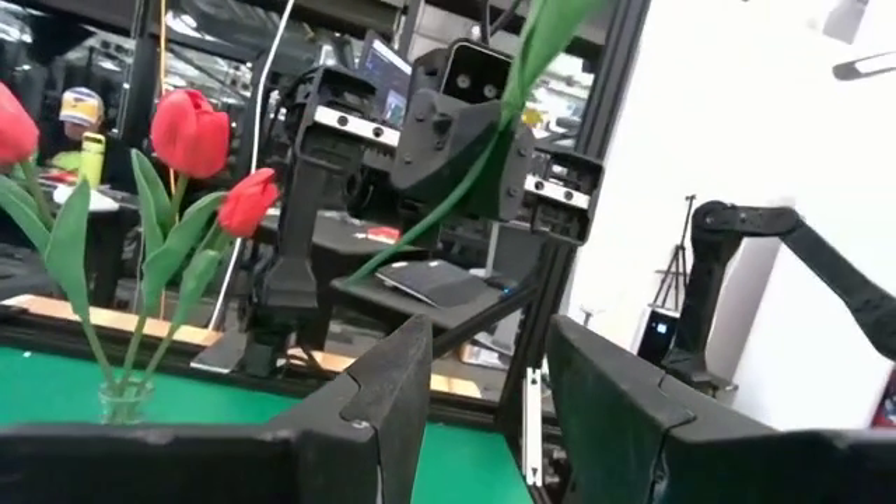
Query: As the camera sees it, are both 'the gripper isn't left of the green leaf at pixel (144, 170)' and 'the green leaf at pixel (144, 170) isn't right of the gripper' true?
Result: yes
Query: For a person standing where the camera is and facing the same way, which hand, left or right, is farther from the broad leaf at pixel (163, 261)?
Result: right
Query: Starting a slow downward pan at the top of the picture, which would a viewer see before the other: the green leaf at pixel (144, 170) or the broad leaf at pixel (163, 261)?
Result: the green leaf
